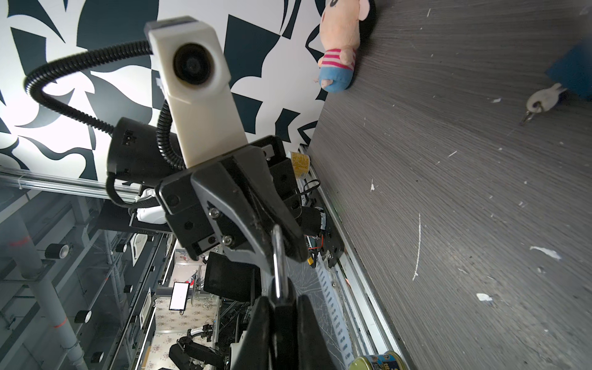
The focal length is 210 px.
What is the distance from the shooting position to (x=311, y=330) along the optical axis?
0.227 ft

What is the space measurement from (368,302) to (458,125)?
0.26m

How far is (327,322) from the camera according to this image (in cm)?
40.7

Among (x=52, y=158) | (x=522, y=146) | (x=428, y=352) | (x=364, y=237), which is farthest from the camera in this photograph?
(x=52, y=158)

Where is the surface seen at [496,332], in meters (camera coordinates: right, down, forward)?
(0.187, 0.118, 0.180)

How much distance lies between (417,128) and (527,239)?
163 millimetres

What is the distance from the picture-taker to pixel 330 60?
43.4cm

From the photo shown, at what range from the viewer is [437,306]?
0.23 meters

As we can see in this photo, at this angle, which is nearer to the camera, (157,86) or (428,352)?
(428,352)

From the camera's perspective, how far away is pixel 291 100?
64.2 cm

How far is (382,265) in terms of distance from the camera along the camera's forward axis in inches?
12.19

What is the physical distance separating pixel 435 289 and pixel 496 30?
264 millimetres

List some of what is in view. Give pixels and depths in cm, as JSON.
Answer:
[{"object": "small black padlock", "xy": [278, 262], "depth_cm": 8.5}]

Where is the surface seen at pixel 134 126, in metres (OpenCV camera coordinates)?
(-0.133, -0.052, 0.187)

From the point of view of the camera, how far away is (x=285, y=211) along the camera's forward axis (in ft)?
0.34

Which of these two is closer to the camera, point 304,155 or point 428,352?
point 428,352

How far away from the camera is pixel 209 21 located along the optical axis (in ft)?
1.67

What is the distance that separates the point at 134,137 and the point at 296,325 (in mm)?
195
